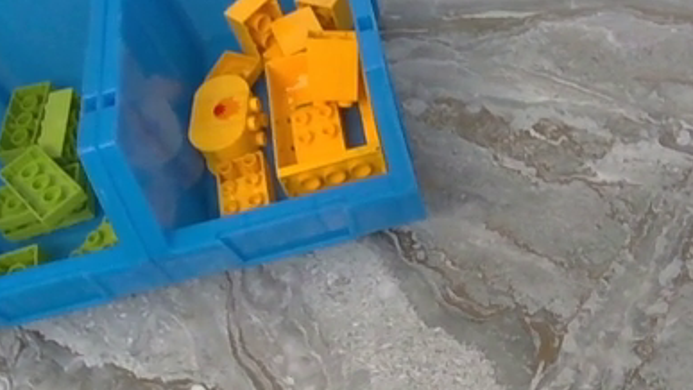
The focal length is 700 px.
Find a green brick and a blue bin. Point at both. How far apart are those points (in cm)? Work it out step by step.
Green brick: pixel (45, 188), depth ≈ 45.0 cm
Blue bin: pixel (106, 8), depth ≈ 40.8 cm
Offset in the image plane ≈ 11.5 cm
Depth offset = 45.0 - 40.8 = 4.2 cm
Straight-line distance = sqrt(offset in the image plane^2 + depth offset^2) = sqrt(11.5^2 + 4.2^2) = 12.2 cm
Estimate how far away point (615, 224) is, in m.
0.393
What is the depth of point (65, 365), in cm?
43.2
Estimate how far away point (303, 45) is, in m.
0.468
